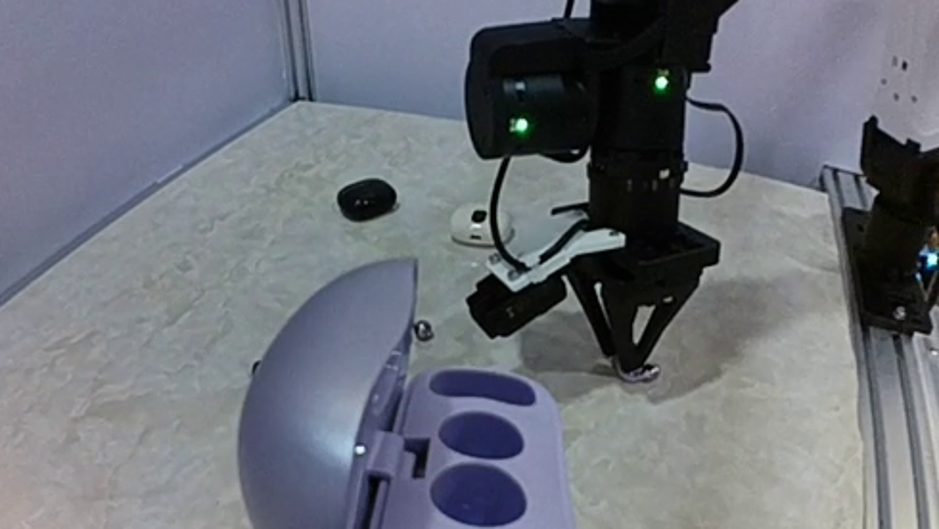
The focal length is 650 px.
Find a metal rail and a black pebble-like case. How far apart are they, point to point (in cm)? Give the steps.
Metal rail: at (924, 466), depth ~ 35.1 cm
Black pebble-like case: at (365, 198), depth ~ 60.7 cm
Offset in the image plane ~ 45.0 cm
Depth offset = 60.7 - 35.1 = 25.6 cm
Straight-line distance = sqrt(offset in the image plane**2 + depth offset**2) = sqrt(45.0**2 + 25.6**2) = 51.8 cm
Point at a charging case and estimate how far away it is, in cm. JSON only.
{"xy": [474, 505], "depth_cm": 9.1}
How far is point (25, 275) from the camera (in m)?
0.559
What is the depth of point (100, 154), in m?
0.628
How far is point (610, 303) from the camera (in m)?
0.381
